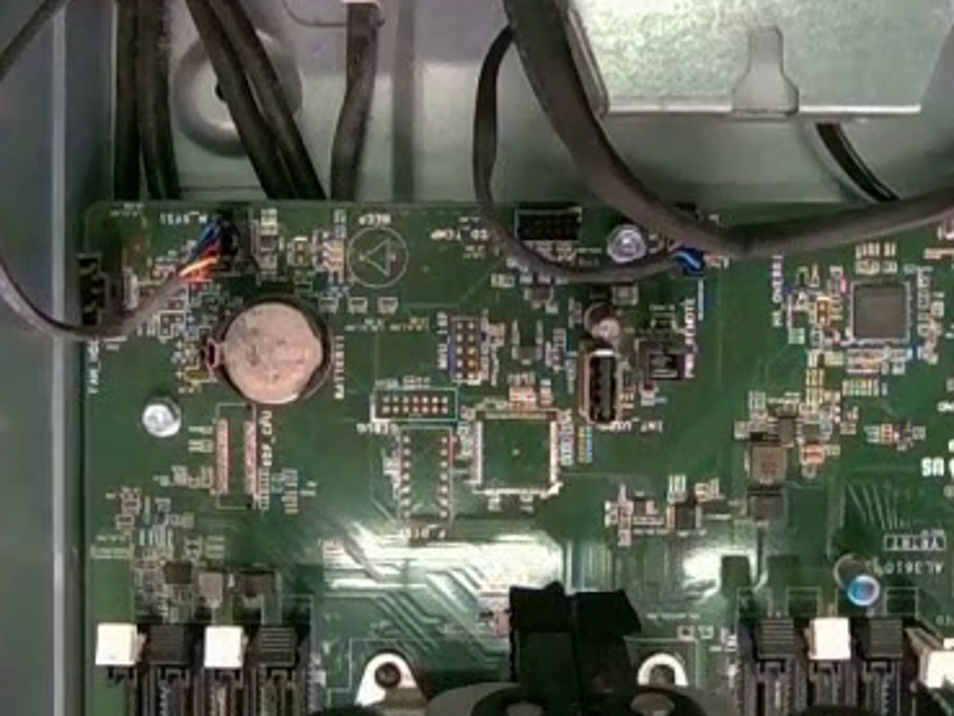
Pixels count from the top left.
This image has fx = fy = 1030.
Estimate the distance from the camera to the coin battery at (270,350).

20.2 cm

Planning a pinch grasp on the coin battery at (270,350): how wide is it?

2.1 cm

